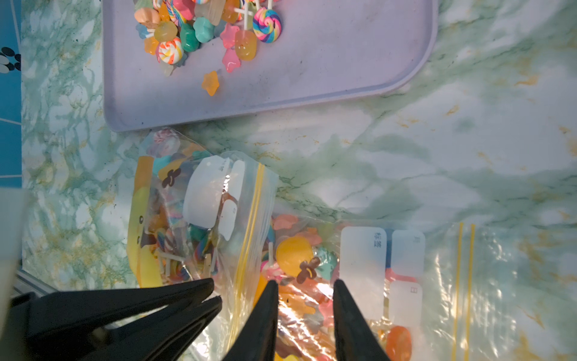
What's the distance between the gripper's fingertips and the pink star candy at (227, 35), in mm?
216 millimetres.

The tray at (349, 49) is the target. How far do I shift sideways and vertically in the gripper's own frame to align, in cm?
3.7 centimetres to the right and 10.0 centimetres up.

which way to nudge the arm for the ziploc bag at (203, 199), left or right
Left.

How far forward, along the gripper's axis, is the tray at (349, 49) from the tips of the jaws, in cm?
11.9 centimetres.

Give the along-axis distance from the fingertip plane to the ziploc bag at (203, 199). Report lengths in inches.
3.1 inches.

